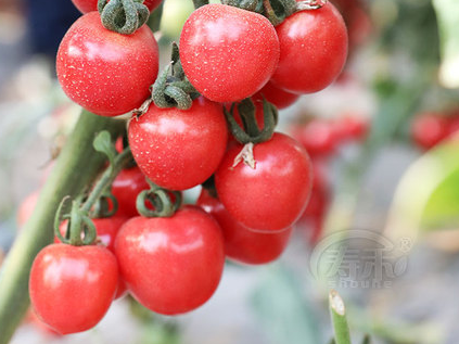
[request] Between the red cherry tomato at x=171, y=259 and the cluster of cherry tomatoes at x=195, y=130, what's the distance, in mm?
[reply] 41 mm
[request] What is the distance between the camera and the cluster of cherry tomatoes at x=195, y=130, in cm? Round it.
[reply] 26 cm
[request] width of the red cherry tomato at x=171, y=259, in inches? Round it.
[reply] 1 in
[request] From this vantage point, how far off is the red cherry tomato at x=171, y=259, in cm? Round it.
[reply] 28 cm
